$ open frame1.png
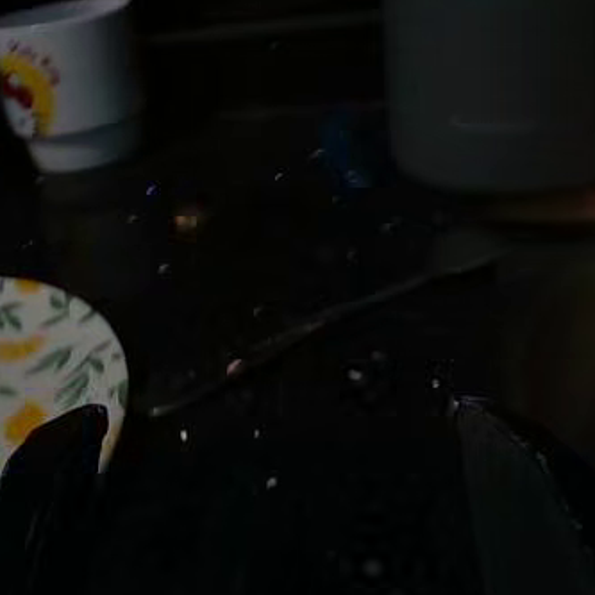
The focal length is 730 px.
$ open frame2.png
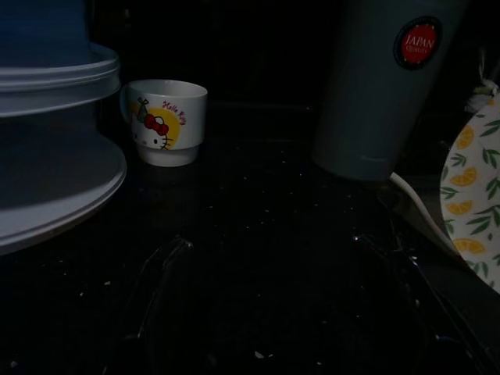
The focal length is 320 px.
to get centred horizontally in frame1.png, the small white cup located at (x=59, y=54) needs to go right.
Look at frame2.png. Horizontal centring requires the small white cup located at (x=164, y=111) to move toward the right.
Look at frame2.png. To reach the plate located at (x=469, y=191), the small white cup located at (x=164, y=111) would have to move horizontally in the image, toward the right.
